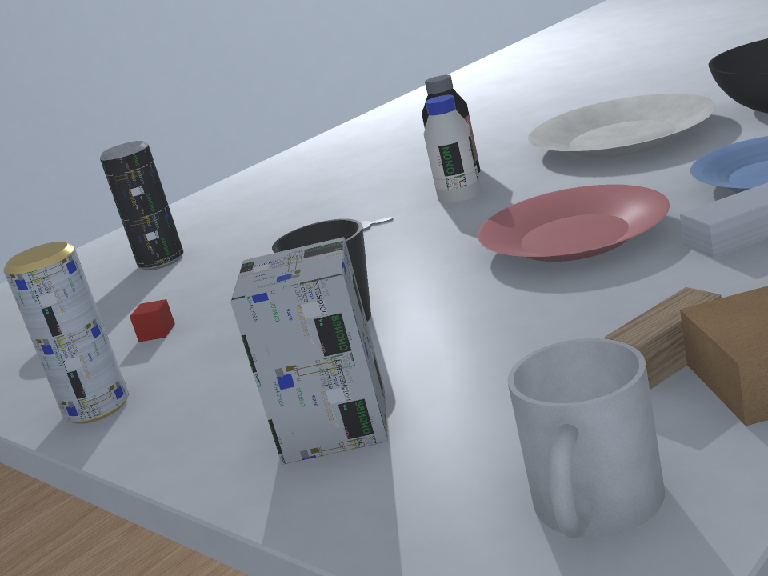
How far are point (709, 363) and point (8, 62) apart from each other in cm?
394.1

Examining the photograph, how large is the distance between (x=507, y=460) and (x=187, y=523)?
201mm

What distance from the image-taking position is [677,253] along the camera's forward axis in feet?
2.62

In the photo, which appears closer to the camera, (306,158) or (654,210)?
(654,210)

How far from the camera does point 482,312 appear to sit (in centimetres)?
77.9

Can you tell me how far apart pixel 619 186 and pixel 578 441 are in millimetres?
490

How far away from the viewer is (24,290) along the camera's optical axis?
716 millimetres

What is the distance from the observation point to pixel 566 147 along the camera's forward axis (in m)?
1.13

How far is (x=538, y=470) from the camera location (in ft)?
1.64

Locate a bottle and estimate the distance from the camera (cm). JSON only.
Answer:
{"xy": [450, 152], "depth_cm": 103.2}

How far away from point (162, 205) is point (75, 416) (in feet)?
1.19

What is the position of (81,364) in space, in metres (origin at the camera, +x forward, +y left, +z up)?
(0.740, 0.227, -0.057)

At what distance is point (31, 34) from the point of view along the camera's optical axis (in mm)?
3954

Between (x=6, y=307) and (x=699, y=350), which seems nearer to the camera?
(x=699, y=350)

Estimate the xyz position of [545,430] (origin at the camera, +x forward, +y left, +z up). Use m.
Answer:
(0.482, -0.079, -0.070)

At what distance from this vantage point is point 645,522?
49.9 centimetres

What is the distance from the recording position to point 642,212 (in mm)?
869

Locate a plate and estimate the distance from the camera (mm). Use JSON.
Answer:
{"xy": [622, 125], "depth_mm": 1164}
